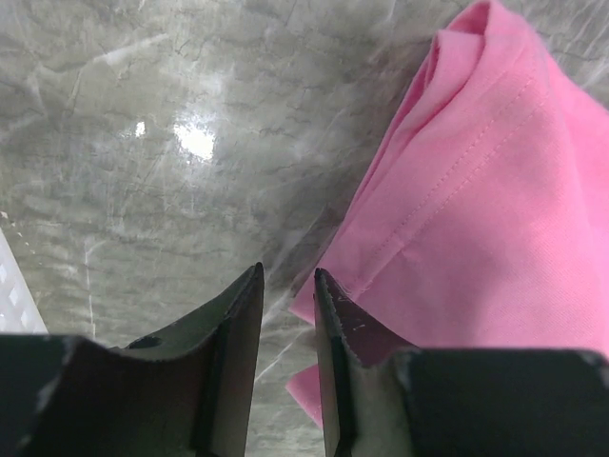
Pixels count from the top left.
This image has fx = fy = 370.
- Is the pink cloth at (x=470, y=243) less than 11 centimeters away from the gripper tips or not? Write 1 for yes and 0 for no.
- 1
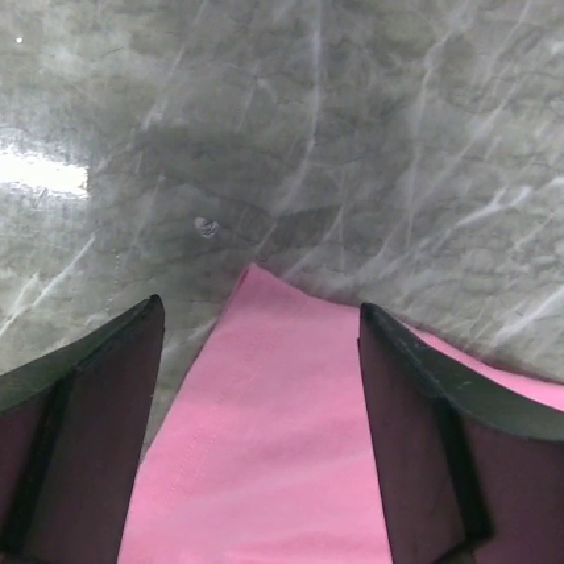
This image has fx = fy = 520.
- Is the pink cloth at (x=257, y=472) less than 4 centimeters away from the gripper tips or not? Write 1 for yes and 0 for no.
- 0
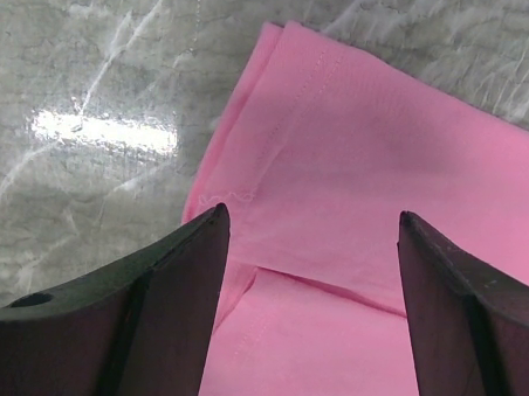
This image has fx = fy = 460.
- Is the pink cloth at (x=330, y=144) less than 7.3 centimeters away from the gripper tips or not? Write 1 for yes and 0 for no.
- 1
